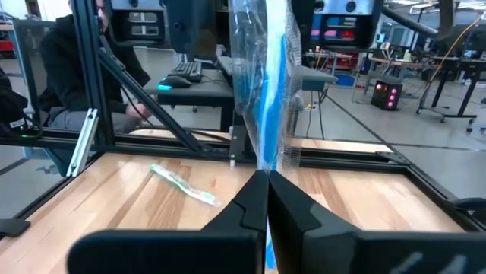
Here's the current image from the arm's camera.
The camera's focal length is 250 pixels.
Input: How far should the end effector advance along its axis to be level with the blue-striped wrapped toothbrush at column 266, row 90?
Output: About 2.4 centimeters.
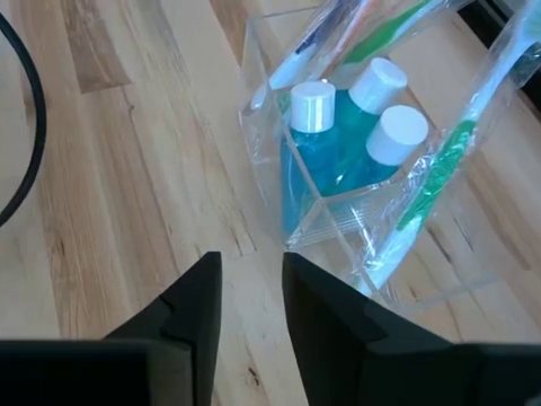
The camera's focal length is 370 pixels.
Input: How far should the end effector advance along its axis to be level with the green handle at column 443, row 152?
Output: About 6.7 centimeters.
